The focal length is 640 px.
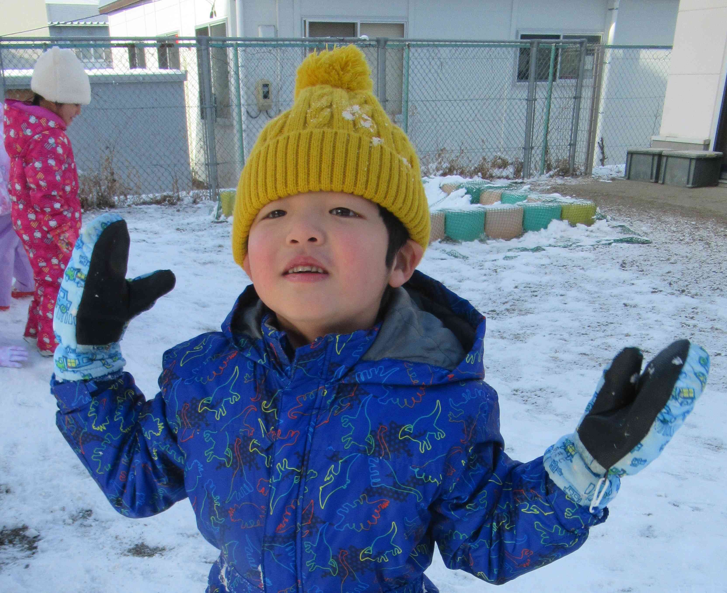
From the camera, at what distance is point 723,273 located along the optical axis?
534 cm

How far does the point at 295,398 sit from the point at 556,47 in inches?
421

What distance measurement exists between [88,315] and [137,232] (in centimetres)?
597

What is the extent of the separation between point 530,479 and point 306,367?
1.37 ft

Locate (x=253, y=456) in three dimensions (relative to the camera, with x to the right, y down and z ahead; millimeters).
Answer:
(-188, 271, 1086)

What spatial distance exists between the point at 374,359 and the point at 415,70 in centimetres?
1056

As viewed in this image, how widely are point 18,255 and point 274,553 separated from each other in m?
3.91

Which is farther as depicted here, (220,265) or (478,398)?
(220,265)

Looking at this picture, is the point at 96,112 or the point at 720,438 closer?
the point at 720,438

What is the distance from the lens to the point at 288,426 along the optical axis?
1074 mm

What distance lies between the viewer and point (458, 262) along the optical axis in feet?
18.9

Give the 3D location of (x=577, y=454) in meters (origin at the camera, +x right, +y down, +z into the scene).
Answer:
(0.33, 0.24, 0.97)

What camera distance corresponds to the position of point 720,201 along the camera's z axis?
8289mm

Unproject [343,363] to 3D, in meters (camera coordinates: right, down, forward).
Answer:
(-0.03, 0.12, 1.11)

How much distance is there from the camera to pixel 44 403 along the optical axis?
3131mm

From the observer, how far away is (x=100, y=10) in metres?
17.0

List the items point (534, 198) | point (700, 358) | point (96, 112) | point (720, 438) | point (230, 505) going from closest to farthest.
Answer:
point (700, 358)
point (230, 505)
point (720, 438)
point (534, 198)
point (96, 112)

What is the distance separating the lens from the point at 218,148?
37.1 ft

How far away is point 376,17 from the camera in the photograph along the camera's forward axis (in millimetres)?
10914

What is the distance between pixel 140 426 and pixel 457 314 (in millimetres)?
664

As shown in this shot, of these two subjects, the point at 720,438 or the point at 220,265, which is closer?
the point at 720,438

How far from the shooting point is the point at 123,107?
908 cm

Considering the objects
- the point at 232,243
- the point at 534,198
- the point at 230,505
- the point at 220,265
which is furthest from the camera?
the point at 534,198
